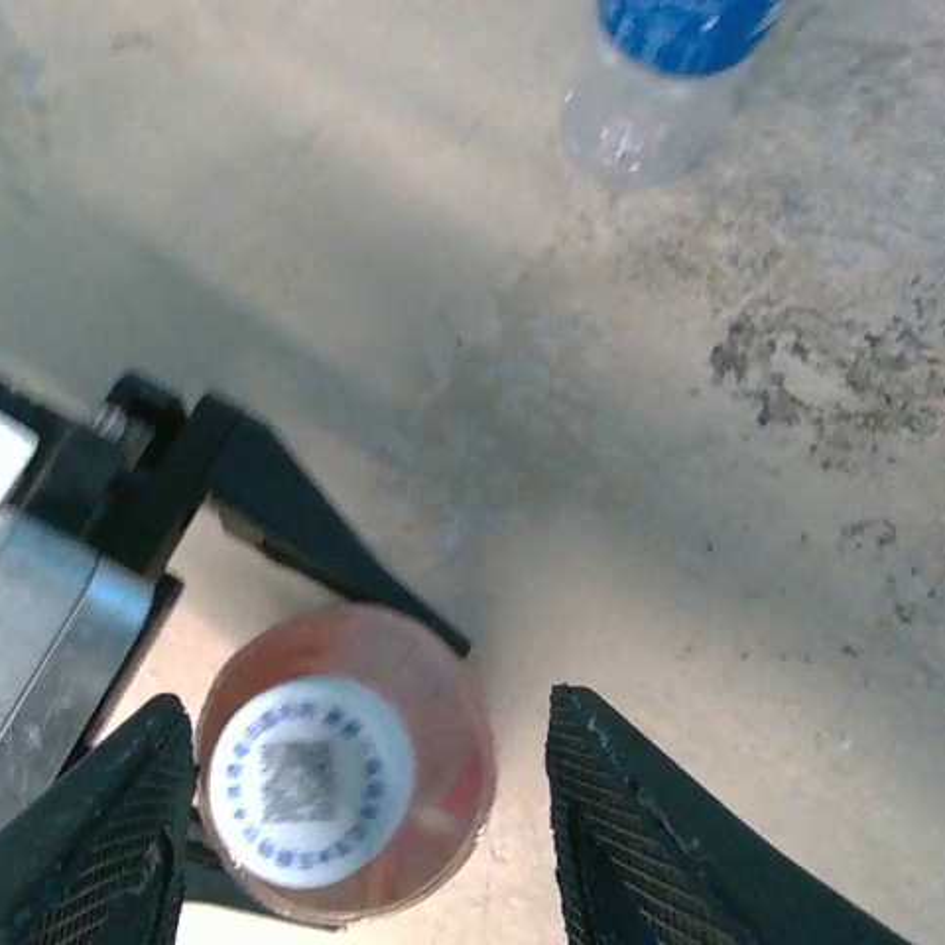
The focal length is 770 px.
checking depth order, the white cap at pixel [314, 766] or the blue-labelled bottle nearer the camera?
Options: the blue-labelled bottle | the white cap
the white cap
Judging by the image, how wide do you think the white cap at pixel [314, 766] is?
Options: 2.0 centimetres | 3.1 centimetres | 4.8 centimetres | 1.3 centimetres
3.1 centimetres
